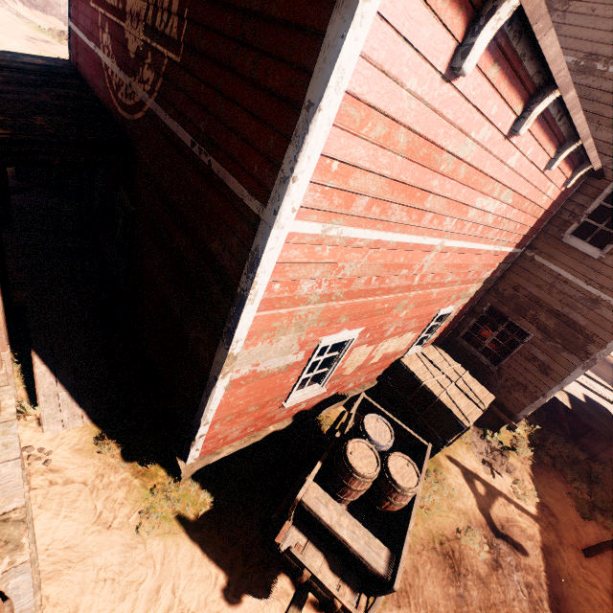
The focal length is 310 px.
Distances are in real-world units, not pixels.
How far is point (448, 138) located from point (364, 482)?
4602mm

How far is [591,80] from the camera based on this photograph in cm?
711

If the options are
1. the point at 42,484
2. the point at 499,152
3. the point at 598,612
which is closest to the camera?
the point at 499,152

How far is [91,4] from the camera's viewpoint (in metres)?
6.04

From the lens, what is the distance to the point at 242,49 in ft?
8.64

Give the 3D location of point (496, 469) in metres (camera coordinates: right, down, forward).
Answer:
(5.07, 4.35, 8.17)

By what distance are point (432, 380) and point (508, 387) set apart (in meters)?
3.16

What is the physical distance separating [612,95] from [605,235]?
3204 mm

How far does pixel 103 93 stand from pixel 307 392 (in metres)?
6.97

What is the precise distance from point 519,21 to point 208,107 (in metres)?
2.89

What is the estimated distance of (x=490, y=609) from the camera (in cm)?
570

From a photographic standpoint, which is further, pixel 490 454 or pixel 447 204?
pixel 490 454

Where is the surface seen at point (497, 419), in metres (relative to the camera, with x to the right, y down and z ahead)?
(5.83, 3.43, 9.34)

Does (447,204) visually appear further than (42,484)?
No

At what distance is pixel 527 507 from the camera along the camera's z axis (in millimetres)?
7988

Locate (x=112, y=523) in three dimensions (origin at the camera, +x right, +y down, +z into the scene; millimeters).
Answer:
(-2867, 3207, 4531)

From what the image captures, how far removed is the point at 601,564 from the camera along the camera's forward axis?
750 centimetres

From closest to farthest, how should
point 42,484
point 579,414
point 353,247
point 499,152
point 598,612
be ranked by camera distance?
point 353,247
point 499,152
point 42,484
point 598,612
point 579,414

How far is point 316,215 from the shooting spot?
276 cm

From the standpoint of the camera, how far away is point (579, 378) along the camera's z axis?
13812mm

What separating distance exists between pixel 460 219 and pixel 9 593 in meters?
5.63

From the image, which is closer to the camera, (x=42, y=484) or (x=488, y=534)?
(x=42, y=484)

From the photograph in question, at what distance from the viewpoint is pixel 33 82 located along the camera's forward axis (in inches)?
240
